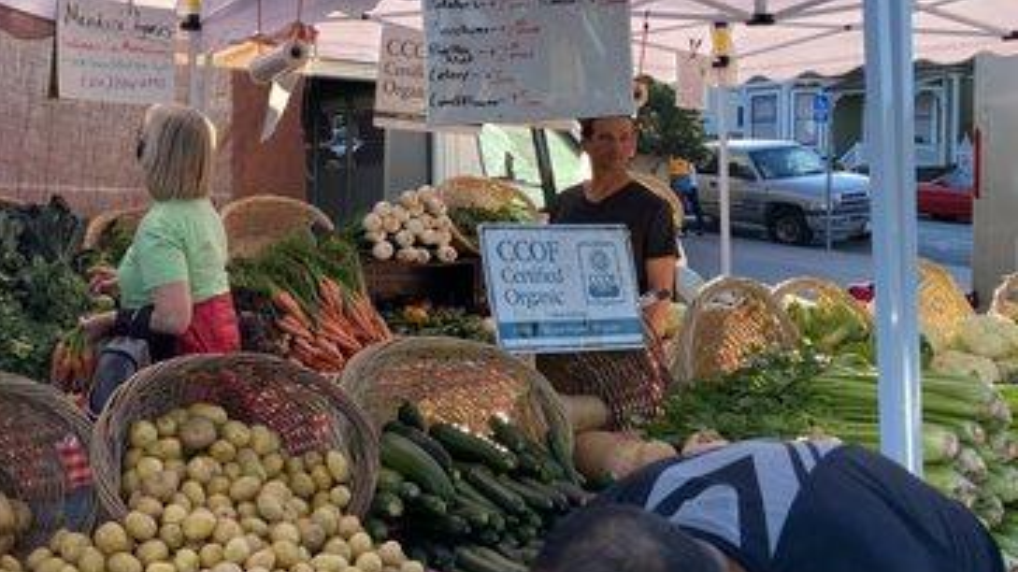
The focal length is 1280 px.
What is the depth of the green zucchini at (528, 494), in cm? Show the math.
Edges: (499, 481), (561, 501)
True size ≈ 15.2 cm
Size in the image = √((561 − 499)² + (501 − 481)²) = 65 px
Distance = focal length × true size / size in the image = 1280 × 15.2 / 65 = 299.3 cm
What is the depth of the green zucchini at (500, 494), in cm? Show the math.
Edges: (466, 466), (525, 515)
True size ≈ 17.8 cm
Size in the image = √((525 − 466)² + (515 − 466)²) = 77 px
Distance = focal length × true size / size in the image = 1280 × 17.8 / 77 = 295.9 cm
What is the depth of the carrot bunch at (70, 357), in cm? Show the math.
Edges: (77, 328), (68, 393)
True size ≈ 22.5 cm
Size in the image = √((77 − 68)² + (393 − 328)²) = 66 px
Distance = focal length × true size / size in the image = 1280 × 22.5 / 66 = 436.4 cm
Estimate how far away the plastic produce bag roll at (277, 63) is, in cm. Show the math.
Edges: (248, 71), (313, 50)
True size ≈ 32.2 cm
Size in the image = √((313 − 248)² + (71 − 50)²) = 68 px
Distance = focal length × true size / size in the image = 1280 × 32.2 / 68 = 606.1 cm
